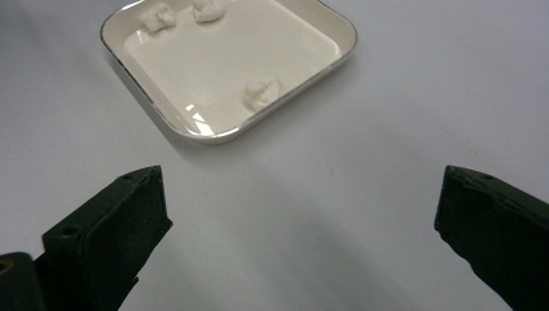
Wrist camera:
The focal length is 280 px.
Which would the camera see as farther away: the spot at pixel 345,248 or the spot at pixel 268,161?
the spot at pixel 268,161
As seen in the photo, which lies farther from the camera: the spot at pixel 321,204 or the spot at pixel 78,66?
the spot at pixel 78,66
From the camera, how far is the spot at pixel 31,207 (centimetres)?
15.5 cm
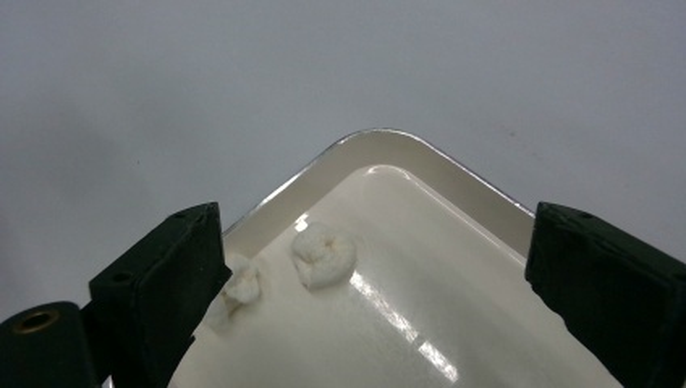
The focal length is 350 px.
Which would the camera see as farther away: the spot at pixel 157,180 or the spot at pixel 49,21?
the spot at pixel 49,21
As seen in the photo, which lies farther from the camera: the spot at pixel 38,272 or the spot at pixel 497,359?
the spot at pixel 38,272
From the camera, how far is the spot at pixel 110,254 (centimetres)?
16.1 cm
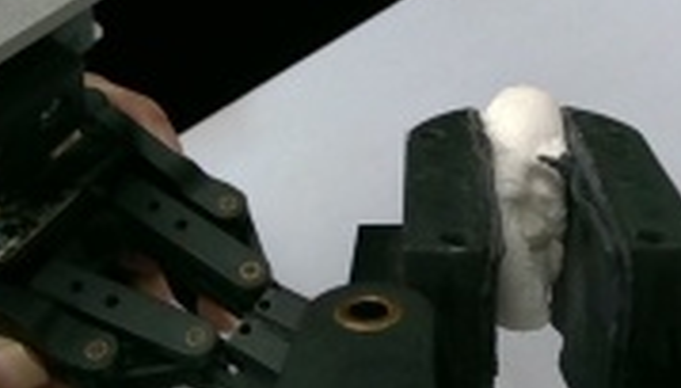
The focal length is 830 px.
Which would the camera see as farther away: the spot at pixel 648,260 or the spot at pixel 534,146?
the spot at pixel 534,146
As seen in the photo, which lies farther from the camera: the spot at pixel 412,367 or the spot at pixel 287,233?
the spot at pixel 287,233
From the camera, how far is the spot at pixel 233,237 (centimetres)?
22.5 cm
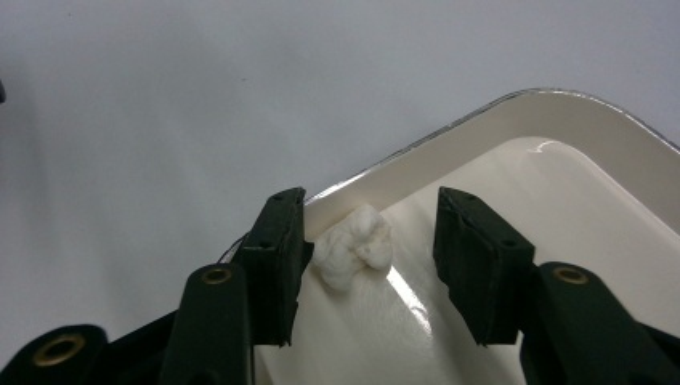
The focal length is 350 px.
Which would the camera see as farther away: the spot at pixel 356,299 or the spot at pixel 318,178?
the spot at pixel 318,178
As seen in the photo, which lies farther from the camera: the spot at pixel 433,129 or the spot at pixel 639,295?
the spot at pixel 433,129
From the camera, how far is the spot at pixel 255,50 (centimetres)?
17.2 cm
